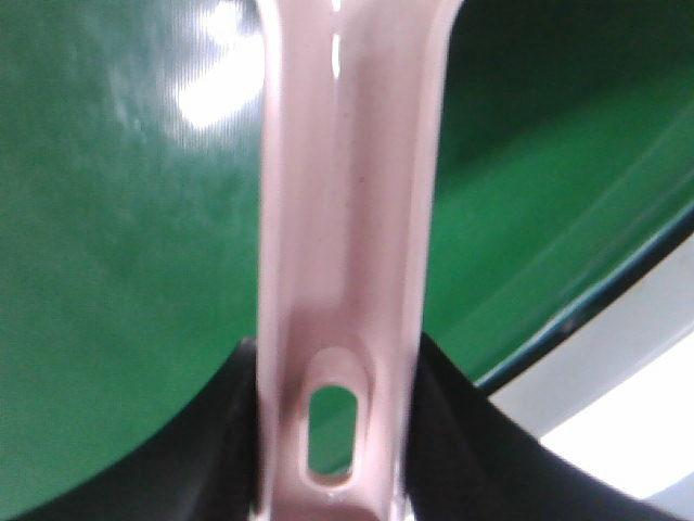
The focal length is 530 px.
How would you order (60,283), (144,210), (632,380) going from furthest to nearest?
(60,283)
(144,210)
(632,380)

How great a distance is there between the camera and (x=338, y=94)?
0.098 meters

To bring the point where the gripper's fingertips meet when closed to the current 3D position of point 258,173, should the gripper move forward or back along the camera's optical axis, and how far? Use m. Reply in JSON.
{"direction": "forward", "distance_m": 0.081}

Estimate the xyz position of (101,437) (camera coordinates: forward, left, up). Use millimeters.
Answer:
(299, 129, -112)

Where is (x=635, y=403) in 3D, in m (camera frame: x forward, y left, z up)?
(0.188, -0.106, -0.059)

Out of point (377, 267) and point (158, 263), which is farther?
point (158, 263)

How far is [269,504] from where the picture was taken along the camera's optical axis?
98 mm

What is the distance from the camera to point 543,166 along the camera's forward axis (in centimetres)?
18.8

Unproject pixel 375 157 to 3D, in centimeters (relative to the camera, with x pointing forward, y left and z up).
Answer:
(10.1, -0.8, 1.5)

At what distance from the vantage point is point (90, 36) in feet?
0.585

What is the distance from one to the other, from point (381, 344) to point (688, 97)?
5.53 inches

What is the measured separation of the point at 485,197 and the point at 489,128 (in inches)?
1.04

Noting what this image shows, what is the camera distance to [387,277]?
0.101 meters

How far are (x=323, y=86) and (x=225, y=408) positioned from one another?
0.190 feet

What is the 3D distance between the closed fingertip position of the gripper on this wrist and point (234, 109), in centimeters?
10.7

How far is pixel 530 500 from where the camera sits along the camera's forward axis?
69 millimetres

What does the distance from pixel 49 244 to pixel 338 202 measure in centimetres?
17.4

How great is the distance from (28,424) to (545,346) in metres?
0.274

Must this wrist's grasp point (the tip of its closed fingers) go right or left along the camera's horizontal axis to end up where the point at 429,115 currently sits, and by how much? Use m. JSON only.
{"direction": "right", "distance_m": 0.018}

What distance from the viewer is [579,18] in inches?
6.39

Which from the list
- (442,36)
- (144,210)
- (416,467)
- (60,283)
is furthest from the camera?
(60,283)

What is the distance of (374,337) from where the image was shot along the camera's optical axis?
10.3 centimetres

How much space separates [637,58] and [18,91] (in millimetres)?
206

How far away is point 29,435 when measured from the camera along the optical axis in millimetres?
304

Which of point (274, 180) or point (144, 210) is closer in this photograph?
point (274, 180)

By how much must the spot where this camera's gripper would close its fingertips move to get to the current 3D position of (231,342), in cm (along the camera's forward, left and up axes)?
(12.9, 4.8, -1.9)

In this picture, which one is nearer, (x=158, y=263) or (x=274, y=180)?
(x=274, y=180)
